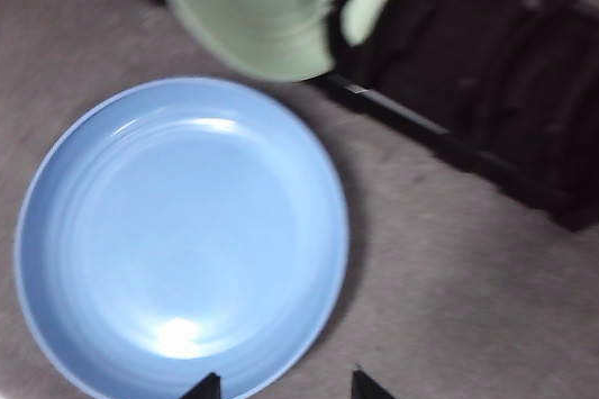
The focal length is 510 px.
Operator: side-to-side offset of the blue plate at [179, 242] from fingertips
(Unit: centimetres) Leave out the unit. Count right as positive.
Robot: -6.7
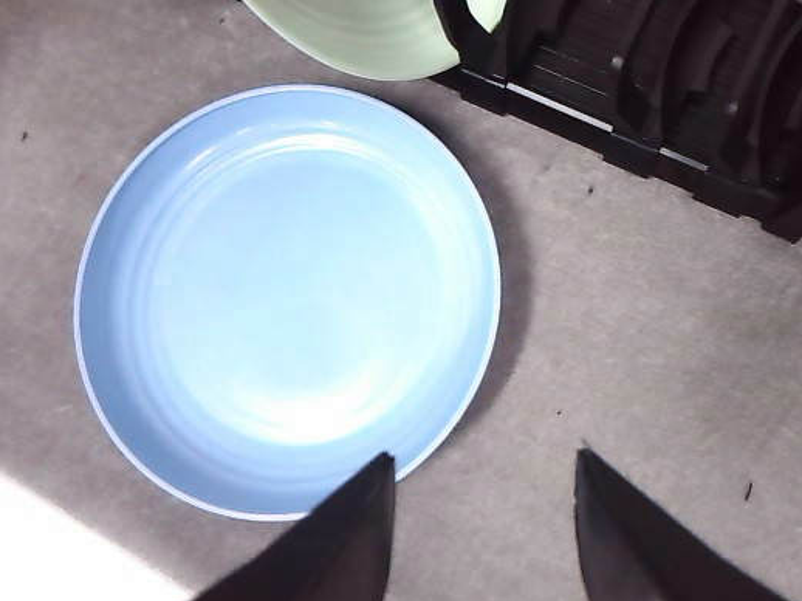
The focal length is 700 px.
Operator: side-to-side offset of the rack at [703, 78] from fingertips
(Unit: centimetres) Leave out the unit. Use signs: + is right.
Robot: 10.2
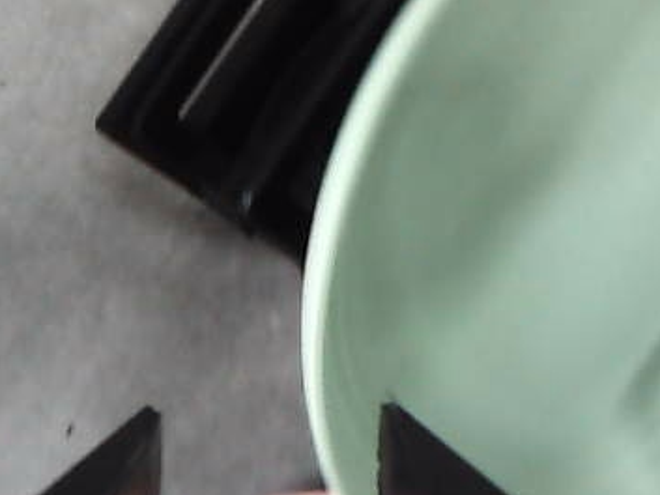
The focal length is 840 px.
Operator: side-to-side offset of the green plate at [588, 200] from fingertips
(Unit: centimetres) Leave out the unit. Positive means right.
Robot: 8.3
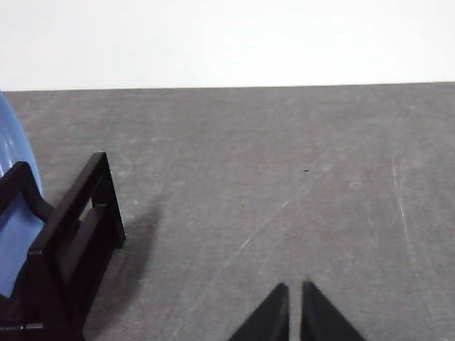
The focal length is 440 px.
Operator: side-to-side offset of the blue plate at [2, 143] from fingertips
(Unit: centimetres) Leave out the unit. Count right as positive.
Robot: -20.8
